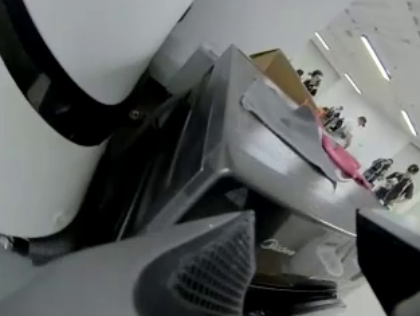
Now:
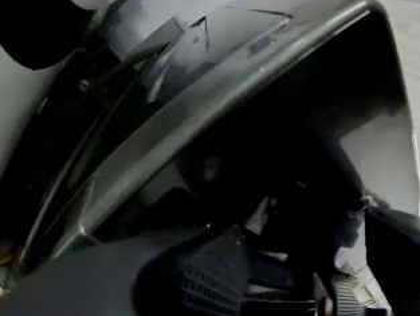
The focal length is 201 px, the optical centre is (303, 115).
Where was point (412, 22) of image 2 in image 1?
out of view
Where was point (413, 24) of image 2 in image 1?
out of view
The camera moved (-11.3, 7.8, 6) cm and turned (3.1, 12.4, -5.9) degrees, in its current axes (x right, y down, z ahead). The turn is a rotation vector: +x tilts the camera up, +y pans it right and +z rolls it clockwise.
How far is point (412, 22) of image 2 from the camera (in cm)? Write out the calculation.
Same point in image 1: out of view, so can't triangulate
Depth ≈ 205.8 cm
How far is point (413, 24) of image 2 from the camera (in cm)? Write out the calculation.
Same point in image 1: out of view, so can't triangulate
Depth ≈ 206.0 cm
